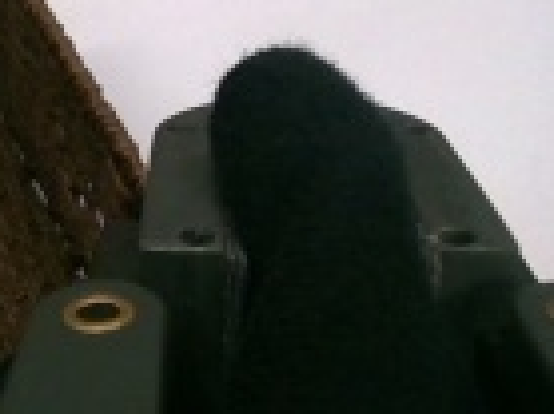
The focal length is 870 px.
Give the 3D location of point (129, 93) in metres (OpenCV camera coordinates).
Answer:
(-0.076, -0.058, 0.437)

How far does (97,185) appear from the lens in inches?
12.37

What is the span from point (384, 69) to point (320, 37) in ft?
0.128

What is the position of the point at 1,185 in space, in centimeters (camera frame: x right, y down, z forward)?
(-12.7, -1.0, 39.1)

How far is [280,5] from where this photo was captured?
484 mm

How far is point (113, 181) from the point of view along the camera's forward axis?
29.7 centimetres

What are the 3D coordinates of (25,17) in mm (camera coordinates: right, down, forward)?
(-95, -72, 317)

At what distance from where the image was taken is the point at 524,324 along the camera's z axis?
0.076 m

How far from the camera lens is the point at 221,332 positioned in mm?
86

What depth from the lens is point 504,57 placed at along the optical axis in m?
0.491

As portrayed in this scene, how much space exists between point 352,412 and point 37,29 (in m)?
0.270

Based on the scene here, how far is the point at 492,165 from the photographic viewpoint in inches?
17.74

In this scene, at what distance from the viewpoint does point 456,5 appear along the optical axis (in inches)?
19.94

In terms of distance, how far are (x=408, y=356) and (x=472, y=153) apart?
39.0 cm

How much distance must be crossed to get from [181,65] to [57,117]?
0.430 ft

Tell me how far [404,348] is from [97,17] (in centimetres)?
41.4

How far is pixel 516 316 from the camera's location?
0.253 feet
